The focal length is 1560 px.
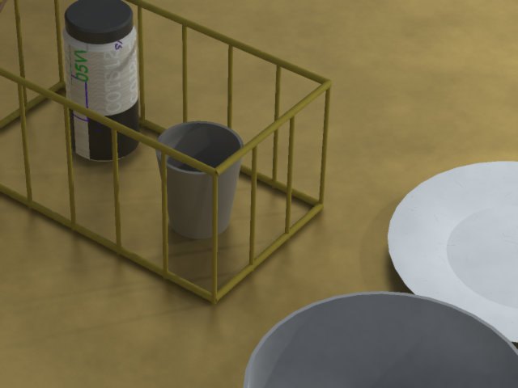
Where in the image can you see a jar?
(101,75)

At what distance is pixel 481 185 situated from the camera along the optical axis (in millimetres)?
1397

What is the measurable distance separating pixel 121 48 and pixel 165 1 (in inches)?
12.05

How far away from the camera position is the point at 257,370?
1.087 m

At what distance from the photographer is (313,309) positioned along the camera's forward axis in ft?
3.661

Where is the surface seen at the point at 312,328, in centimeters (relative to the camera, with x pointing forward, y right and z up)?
(112.7, 3.9, -9.7)

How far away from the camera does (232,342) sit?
124.9 cm

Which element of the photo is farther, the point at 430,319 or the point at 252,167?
the point at 252,167

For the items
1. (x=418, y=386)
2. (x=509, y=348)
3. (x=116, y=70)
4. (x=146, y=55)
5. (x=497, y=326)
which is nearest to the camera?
(x=509, y=348)

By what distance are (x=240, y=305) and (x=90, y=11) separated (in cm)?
29.4

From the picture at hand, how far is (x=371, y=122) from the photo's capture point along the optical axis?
1.488m

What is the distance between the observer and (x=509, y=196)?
1392 millimetres

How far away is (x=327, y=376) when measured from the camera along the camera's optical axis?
1164 mm

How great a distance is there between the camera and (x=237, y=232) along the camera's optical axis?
53.37 inches

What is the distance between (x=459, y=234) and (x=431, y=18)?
14.03 inches

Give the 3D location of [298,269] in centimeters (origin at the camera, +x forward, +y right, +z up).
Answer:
(131.9, 3.3, -6.4)

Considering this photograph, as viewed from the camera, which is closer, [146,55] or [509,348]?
[509,348]

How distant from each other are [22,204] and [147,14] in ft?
1.084
